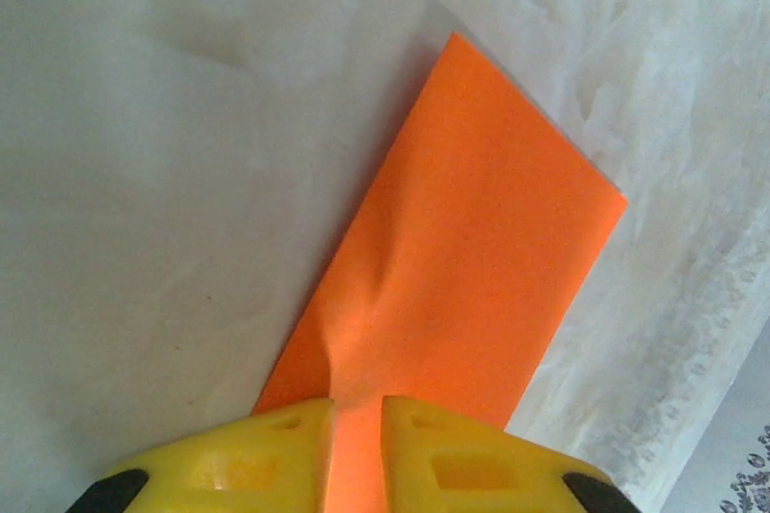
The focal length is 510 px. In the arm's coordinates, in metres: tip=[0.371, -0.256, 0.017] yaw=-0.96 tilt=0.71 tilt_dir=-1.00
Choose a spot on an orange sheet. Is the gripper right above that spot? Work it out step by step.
Orange sheet: pixel (481, 226)
Going straight down, the gripper lands at: (344, 411)
Error right in the picture: about 0.034 m
Error up in the picture: about 0.028 m
Picture right, in the arm's axes = (cos(yaw), sin(yaw)) = (cos(-0.96), sin(-0.96)) = (0.574, -0.819)
Picture up, in the arm's axes = (-sin(yaw), cos(yaw)) = (0.819, 0.574)
Move = error right * picture right + error up * picture up = 0.034 * (0.574, -0.819) + 0.028 * (0.819, 0.574) = (0.042, -0.012) m
New position = tip + move = (0.371, -0.256) + (0.042, -0.012) = (0.413, -0.268) m
Distance to move = sqrt(0.042^2 + (-0.012)^2) = 0.044 m
Lined up (within 0.02 m)? 0.044 >= 0.02, so no
